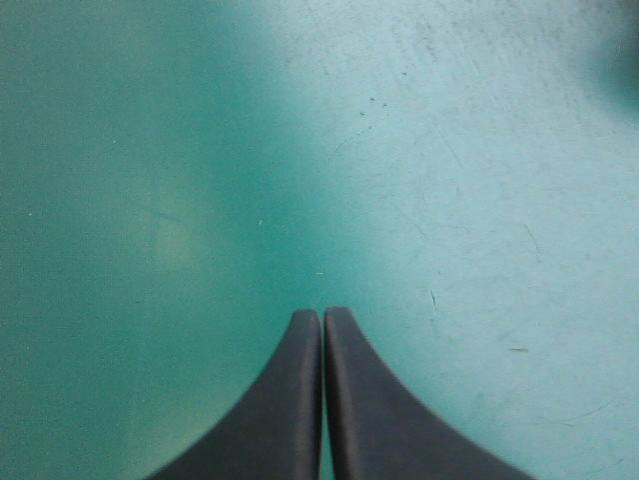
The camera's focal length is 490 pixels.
viewer distance to the spot at pixel (410, 338) (centimeters):
27
closer one (the spot at pixel (47, 43), the spot at pixel (235, 95)):
spot at pixel (235, 95)
the spot at pixel (63, 261) z distance from camera (centimeters):
34
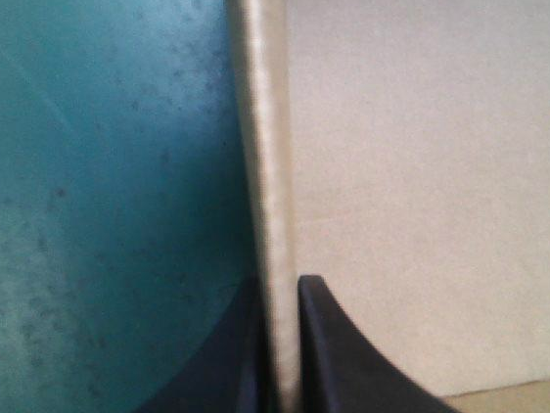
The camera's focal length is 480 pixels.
viewer distance to the spot at pixel (262, 350) (centimeters):
9
the spot at pixel (221, 114) z distance from camera (centimeters):
17
